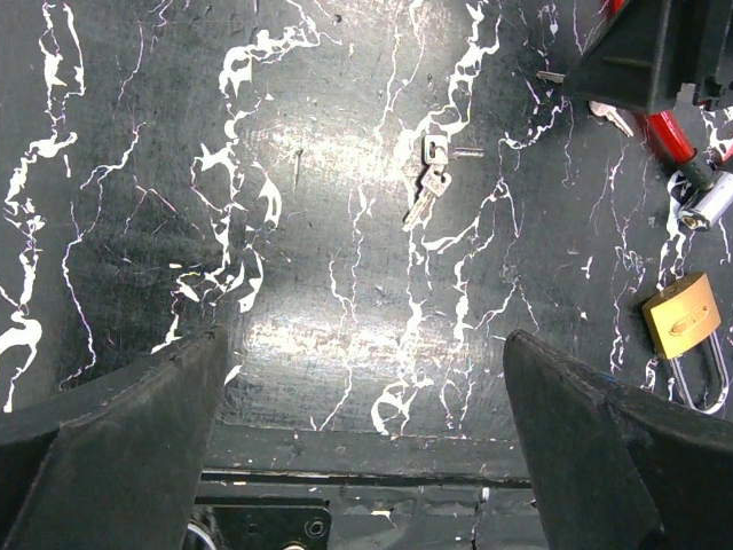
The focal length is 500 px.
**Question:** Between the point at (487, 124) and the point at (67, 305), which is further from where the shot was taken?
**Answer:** Probably the point at (487, 124).

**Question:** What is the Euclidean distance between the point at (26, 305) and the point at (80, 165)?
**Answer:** About 3.1 in apart.

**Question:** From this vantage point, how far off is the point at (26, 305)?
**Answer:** The point at (26, 305) sits about 10.3 in away.

